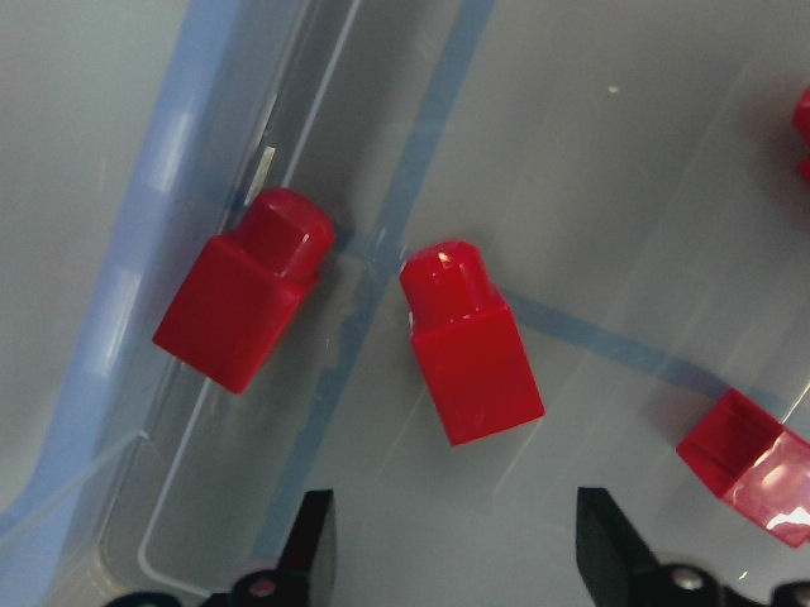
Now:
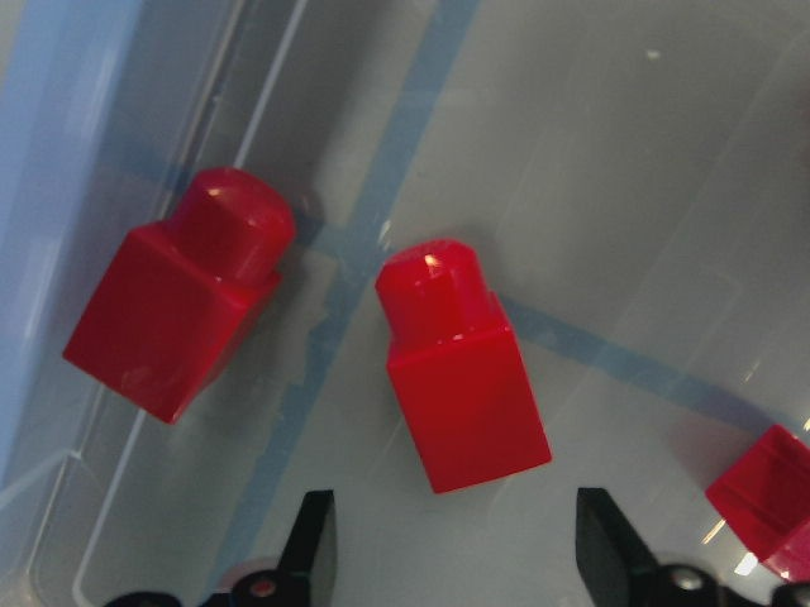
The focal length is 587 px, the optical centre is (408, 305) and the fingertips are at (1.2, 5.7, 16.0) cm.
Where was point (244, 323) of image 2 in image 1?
[296, 311]
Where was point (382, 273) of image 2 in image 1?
[405, 268]
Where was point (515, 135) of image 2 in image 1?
[508, 156]
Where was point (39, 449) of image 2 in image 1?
[118, 428]
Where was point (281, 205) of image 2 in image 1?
[323, 216]
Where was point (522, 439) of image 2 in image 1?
[520, 397]
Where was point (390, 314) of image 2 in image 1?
[411, 300]
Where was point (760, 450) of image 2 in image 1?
[719, 411]
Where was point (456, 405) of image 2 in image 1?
[467, 371]
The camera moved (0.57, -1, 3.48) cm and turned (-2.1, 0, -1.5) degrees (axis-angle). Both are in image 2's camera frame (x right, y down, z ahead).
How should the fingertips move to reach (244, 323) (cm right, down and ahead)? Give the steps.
Match in image 1: (296, 311)
Lens distortion: small
Corrected for the turn = (296, 311) rotated by (2.1, 0, 1.5) degrees = (296, 287)
Parallax in x = 296 - 244 = 52 px
Pixels from centre = 296 - 408 = -112 px
Depth = (focal length × move right - pixels from centre × move ahead) / parallax = (587 × 0.57 - (-112) × 3.48) / 52 = (334.59 - (-389.76)) / 52 = 724.35 / 52 = 13.9 cm
Right of the camera = (x - centre x) × depth / focal length = (244 - 408) × 13.9 / 587 = -3.9 cm
Down from the camera = (y - centre y) × depth / focal length = (323 - 305) × 13.9 / 587 = 0.4 cm
Offset = (right, down, depth) - fingertips = (-3.9, 0.4, 13.9) - (1.2, 5.7, 16.0) = (-5.1, -5.3, -2.1) cm
Between the fingers? no
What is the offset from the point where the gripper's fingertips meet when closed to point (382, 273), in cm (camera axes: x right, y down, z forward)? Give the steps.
Match in image 1: (405, 268)
Lens distortion: small
Corrected for the turn = (405, 268) rotated by (2.1, 0, 1.5) degrees = (406, 246)
Parallax in y = 246 - 273 = -27 px
Pixels from centre = 246 - 305 = -59 px
Depth = (focal length × move down - pixels from centre × move ahead) / parallax = (587 × (-1) - (-59) × 3.48) / (-27) = (-587 - (-205.32)) / (-27) = -381.68 / (-27) = 14.1 cm
Right of the camera = (x - centre x) × depth / focal length = (382 - 408) × 14.1 / 587 = -0.6 cm
Down from the camera = (y - centre y) × depth / focal length = (273 - 305) × 14.1 / 587 = -0.8 cm
Offset = (right, down, depth) - fingertips = (-0.6, -0.8, 14.1) - (1.2, 5.7, 16.0) = (-1.8, -6.5, -1.9) cm
Between the fingers? no
